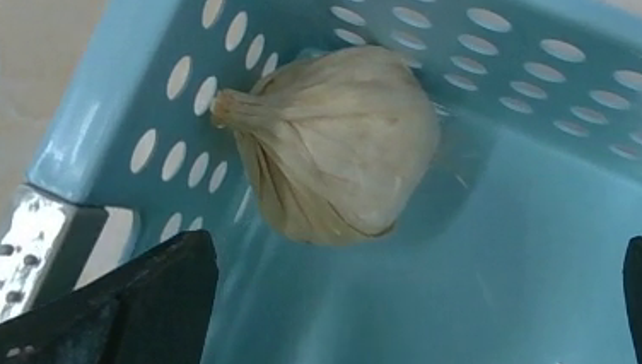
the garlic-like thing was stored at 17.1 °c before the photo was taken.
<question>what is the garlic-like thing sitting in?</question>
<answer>a blue basket with holes</answer>
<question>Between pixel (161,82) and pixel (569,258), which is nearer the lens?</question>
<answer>pixel (161,82)</answer>
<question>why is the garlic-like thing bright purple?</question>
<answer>it isn't purple, it's a pale cream colour.</answer>
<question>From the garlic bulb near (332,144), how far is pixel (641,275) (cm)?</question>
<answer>6.9 centimetres</answer>
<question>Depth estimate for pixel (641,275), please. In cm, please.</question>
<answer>13.3 centimetres</answer>
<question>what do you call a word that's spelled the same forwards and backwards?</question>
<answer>it's called a palindrome.</answer>
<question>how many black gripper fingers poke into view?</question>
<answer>two of them</answer>
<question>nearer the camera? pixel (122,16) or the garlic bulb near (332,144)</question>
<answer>pixel (122,16)</answer>
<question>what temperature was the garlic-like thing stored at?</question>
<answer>it was stored at 17.1 °c.</answer>
